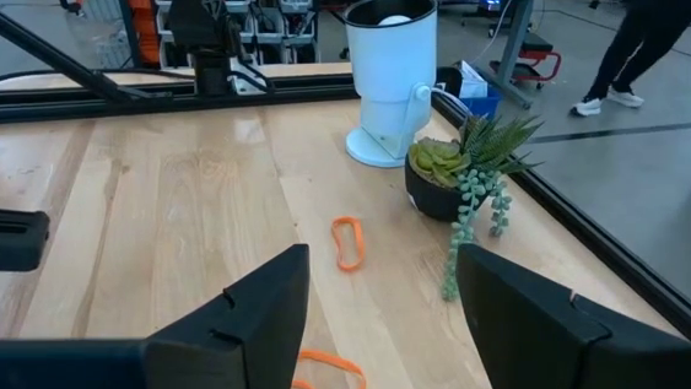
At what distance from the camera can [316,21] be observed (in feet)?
7.091

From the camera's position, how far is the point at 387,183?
50.1 cm

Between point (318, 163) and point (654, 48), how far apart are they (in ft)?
9.894

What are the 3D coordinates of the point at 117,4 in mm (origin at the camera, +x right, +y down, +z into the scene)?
(-1311, -1091, 2240)

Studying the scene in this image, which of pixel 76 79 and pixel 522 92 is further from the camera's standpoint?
pixel 522 92

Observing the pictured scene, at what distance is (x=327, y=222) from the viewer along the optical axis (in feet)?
1.419

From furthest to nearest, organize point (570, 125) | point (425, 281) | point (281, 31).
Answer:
point (570, 125) > point (281, 31) > point (425, 281)

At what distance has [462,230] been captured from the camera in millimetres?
400

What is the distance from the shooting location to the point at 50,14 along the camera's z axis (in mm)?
3503

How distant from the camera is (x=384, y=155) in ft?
1.757

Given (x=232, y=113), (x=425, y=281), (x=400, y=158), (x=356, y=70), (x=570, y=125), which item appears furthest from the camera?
(x=570, y=125)

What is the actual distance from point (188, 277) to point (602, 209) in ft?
6.905

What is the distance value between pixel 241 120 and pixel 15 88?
1.117 ft

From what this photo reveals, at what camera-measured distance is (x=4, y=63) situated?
2.593 m

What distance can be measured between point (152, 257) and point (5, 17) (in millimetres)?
395

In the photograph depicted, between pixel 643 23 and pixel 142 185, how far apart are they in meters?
3.112

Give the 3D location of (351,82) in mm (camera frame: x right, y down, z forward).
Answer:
(11, -204, 724)

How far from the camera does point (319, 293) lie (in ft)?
1.165

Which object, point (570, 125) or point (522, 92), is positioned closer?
point (570, 125)

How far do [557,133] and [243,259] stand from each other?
2.665 m

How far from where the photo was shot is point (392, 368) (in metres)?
0.302

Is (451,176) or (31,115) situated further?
(31,115)

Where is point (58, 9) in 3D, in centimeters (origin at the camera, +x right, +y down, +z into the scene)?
(-266.0, -171.5, 360.8)
